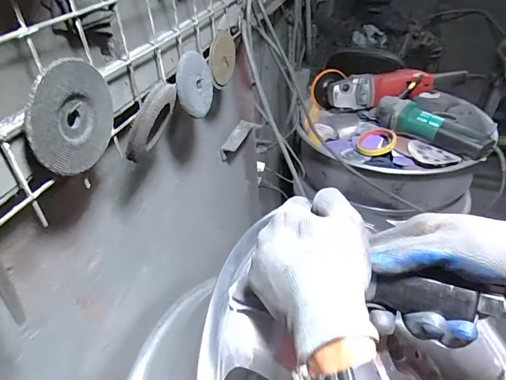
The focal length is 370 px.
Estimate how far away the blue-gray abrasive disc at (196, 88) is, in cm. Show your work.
Endpoints: (193, 50), (196, 118)
Physical size ≈ 9.2 cm
Size in the image = √((196 − 193)² + (118 − 50)²) = 68 px
Depth = focal length × physical size / size in the image = 370 × 9.2 / 68 = 50.1 cm
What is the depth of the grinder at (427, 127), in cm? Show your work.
Endpoints: (376, 107), (493, 148)
Physical size ≈ 29.4 cm
Size in the image = √((493 − 376)² + (148 − 107)²) = 124 px
Depth = focal length × physical size / size in the image = 370 × 29.4 / 124 = 87.7 cm
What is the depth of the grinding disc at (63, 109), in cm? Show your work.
Endpoints: (68, 57), (68, 175)
Physical size ≈ 10.1 cm
Size in the image = 175 − 57 = 118 px
Depth = focal length × physical size / size in the image = 370 × 10.1 / 118 = 31.7 cm
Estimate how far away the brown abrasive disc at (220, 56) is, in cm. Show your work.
Endpoints: (224, 29), (219, 89)
Physical size ≈ 9.3 cm
Size in the image = √((224 − 219)² + (89 − 29)²) = 60 px
Depth = focal length × physical size / size in the image = 370 × 9.3 / 60 = 57.4 cm
